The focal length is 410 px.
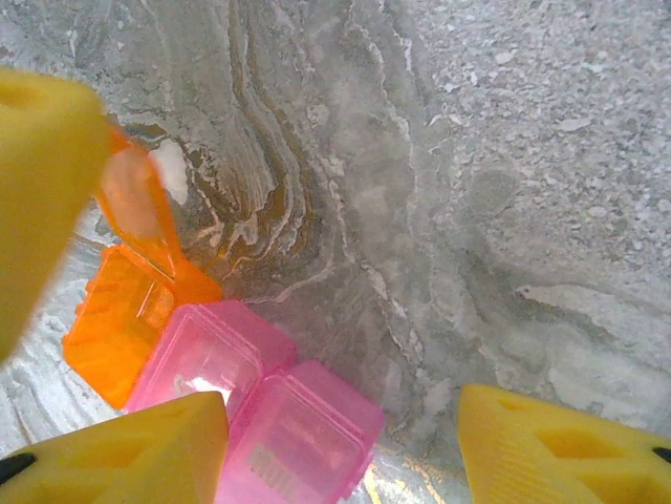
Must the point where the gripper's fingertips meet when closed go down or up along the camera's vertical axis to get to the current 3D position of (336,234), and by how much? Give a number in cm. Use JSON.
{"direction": "up", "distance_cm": 4.0}

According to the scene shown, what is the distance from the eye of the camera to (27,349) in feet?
0.494

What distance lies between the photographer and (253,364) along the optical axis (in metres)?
0.093

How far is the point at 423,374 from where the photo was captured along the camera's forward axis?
0.103 metres

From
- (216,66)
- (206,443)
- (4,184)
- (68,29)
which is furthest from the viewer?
(68,29)

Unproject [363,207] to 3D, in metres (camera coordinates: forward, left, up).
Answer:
(0.109, -0.007, 0.012)

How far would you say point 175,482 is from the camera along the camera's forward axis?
0.222 feet

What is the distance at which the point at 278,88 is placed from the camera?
0.385 feet

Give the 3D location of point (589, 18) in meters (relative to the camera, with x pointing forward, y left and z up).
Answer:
(0.092, -0.057, 0.053)

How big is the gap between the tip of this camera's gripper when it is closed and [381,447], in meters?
0.023

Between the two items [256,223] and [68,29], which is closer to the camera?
[256,223]

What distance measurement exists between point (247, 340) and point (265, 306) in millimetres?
22

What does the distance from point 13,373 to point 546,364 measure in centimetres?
18.2

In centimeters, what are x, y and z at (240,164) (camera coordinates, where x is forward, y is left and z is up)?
(12.1, 2.9, 2.6)

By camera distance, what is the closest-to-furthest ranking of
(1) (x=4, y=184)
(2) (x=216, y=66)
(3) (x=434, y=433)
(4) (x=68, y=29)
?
(1) (x=4, y=184)
(3) (x=434, y=433)
(2) (x=216, y=66)
(4) (x=68, y=29)

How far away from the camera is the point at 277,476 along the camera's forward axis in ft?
0.298

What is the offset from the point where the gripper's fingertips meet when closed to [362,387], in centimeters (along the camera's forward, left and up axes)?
(1.5, -0.6, 0.0)

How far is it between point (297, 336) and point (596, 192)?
8.2 centimetres

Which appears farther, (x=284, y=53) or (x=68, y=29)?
(x=68, y=29)

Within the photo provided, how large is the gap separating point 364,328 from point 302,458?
0.115 ft

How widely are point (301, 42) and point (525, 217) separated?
0.253 ft

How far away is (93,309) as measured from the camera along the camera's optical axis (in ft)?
0.361

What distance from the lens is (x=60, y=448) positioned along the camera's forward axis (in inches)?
2.60

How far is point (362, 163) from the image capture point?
0.109 metres

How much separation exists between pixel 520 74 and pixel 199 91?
91 mm

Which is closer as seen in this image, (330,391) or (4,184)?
(4,184)

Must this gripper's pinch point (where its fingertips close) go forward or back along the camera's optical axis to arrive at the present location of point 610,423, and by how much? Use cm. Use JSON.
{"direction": "back", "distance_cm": 2.2}
